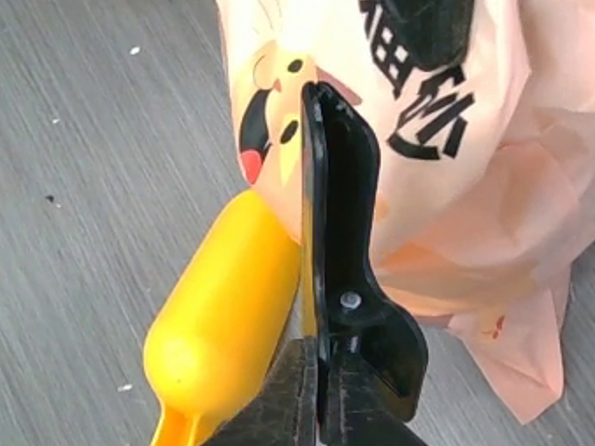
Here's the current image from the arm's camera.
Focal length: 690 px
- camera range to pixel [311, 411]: 104 mm
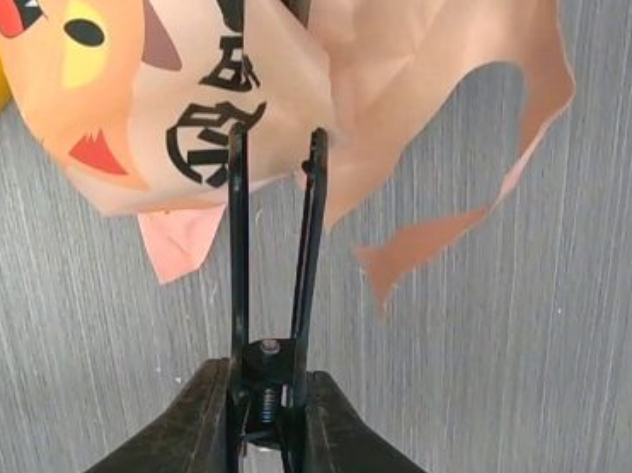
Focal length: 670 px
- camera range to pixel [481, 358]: 421 mm
